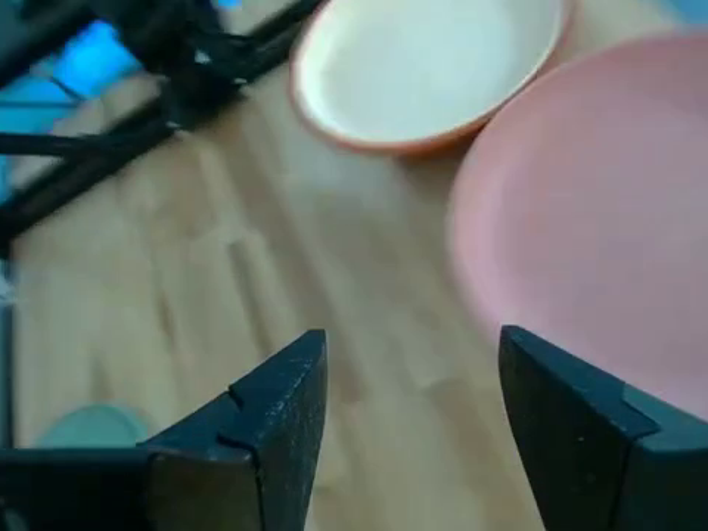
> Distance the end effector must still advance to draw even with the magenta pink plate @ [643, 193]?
Approx. 16.0 centimetres
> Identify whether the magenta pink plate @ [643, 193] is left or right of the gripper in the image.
Right
